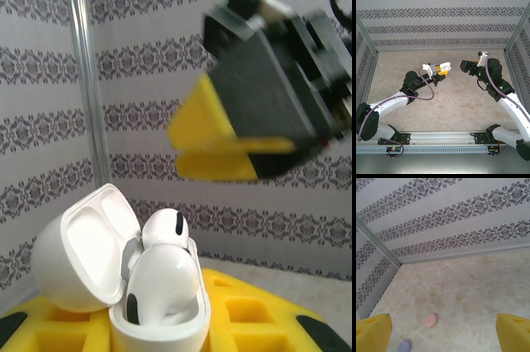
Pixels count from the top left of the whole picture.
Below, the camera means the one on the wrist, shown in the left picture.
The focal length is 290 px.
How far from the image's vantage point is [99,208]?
0.078m

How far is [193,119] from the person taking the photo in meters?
0.143

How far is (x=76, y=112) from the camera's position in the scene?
0.741m

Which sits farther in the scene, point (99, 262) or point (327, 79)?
point (327, 79)

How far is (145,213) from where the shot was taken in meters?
0.820

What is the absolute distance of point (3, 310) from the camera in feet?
1.853

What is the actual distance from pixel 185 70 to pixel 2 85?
15.19 inches

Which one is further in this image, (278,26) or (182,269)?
(278,26)

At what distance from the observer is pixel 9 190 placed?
0.571 metres

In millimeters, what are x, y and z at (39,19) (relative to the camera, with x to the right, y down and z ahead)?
(-304, -348, 620)

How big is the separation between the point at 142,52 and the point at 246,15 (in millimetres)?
542

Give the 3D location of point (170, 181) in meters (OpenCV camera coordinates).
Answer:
(-0.015, 0.014, 0.758)

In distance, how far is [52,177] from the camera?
0.673 m

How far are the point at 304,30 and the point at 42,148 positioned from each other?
2.036 feet

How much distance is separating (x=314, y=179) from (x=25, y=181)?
24.27 inches

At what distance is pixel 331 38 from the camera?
5.88 inches

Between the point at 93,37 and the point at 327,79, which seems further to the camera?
the point at 93,37
